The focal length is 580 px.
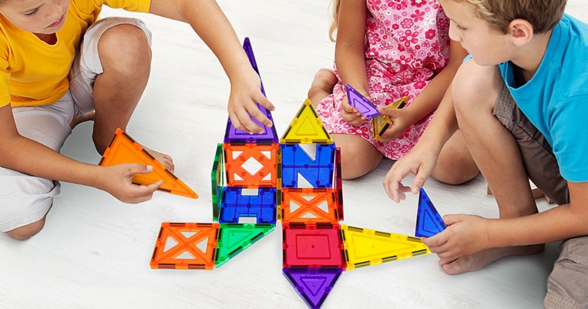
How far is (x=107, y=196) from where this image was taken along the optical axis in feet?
3.89

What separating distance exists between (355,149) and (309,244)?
0.25 m

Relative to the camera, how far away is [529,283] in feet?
3.31

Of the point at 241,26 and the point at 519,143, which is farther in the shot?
the point at 241,26

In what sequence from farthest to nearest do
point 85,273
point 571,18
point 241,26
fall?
point 241,26
point 85,273
point 571,18

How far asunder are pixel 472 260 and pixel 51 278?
0.74 m

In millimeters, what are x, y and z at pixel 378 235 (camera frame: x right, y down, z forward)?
(154, 147, 1068)

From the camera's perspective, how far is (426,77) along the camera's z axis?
1.27 meters

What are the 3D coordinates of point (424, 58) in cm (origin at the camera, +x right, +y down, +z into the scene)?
(28, -21, 125)

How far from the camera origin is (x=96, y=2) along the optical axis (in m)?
1.15

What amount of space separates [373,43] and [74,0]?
627mm

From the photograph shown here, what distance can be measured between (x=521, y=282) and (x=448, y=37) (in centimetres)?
54

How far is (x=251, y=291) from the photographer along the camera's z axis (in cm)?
101

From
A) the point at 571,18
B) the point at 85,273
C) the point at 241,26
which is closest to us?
the point at 571,18

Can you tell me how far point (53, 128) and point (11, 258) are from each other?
265 millimetres

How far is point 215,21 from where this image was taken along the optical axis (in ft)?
3.53

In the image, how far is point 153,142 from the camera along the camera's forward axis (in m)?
1.32

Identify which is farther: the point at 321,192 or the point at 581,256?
the point at 321,192

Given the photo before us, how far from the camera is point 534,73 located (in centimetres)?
84

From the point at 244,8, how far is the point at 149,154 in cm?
88

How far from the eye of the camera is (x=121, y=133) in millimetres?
1057

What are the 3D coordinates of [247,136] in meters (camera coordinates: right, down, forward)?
(-0.09, -0.03, 1.08)

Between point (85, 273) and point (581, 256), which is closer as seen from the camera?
point (581, 256)
